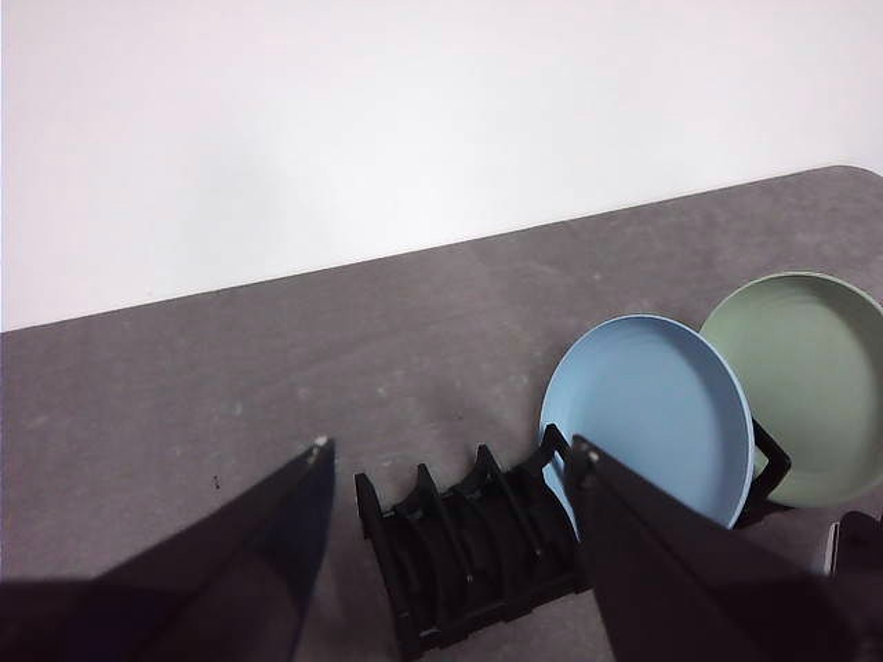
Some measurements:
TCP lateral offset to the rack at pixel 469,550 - Right by 14 mm.
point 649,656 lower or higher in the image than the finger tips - Lower.
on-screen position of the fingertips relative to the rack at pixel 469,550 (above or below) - Above.
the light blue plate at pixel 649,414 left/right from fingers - Right by 162 mm.
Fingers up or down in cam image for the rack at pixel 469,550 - Down.
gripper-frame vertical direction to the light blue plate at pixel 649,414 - Down.
